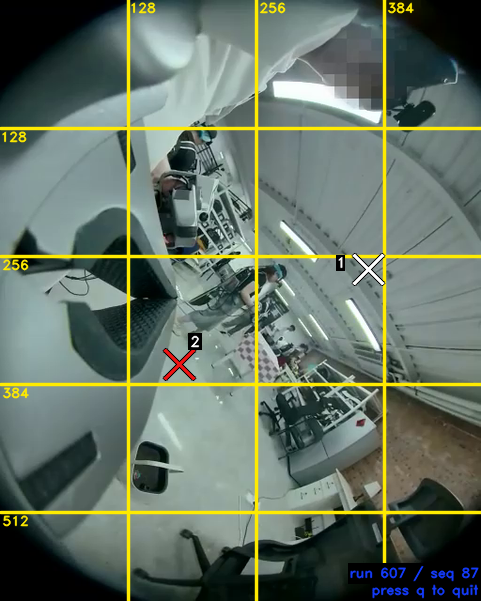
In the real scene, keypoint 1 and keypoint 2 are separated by 3.11 metres, point to point.
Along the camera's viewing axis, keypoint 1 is 1.90 metres out.
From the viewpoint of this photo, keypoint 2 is 1.40 metres away.
